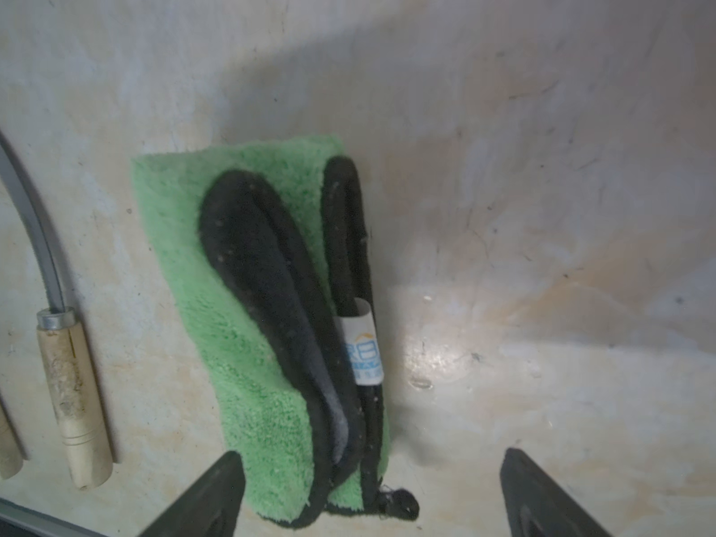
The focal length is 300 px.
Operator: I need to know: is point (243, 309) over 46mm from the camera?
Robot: Yes
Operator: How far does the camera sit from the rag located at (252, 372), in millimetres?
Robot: 102mm
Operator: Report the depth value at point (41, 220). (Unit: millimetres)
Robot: 199mm
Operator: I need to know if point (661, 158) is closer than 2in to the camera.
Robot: No
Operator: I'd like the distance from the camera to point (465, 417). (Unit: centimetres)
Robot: 13.8cm
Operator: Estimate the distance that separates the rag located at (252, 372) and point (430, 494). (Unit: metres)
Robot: 0.126m
